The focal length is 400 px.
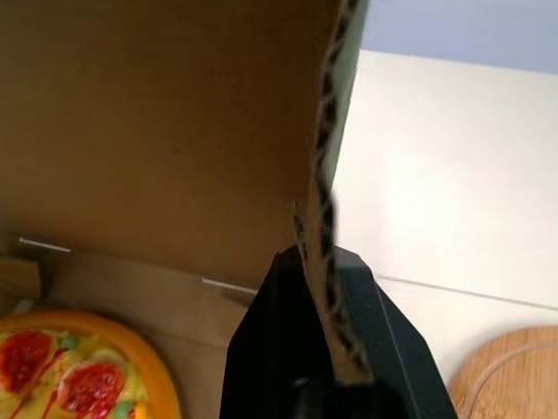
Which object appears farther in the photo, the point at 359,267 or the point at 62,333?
the point at 62,333

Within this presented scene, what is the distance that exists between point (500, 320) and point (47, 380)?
0.276 meters

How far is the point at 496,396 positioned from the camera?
0.221 m

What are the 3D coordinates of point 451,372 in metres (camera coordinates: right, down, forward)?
(0.103, 0.097, 0.235)

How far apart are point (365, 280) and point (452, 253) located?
0.261 meters

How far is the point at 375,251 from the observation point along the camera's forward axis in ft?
0.998

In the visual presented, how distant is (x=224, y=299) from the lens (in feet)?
0.792

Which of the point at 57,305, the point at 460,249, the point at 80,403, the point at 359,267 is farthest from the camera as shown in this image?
the point at 460,249

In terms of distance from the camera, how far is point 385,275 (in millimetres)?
288

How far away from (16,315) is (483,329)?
29.1 cm

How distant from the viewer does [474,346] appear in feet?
0.815

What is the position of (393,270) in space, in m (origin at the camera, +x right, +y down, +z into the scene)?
(0.084, 0.045, 0.293)

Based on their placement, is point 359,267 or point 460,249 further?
point 460,249

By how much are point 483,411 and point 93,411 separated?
20.7 centimetres

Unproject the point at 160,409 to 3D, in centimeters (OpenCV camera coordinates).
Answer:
(-6.1, 10.4, 20.4)

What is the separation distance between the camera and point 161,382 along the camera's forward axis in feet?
0.701

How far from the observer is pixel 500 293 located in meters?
0.280

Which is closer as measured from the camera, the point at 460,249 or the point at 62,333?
the point at 62,333

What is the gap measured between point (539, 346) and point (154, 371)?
230 millimetres

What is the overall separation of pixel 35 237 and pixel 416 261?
26.8cm

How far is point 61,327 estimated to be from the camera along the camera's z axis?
227 millimetres

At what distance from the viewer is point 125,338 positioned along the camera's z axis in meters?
0.220

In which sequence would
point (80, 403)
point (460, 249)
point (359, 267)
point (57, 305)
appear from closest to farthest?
point (359, 267) → point (80, 403) → point (57, 305) → point (460, 249)
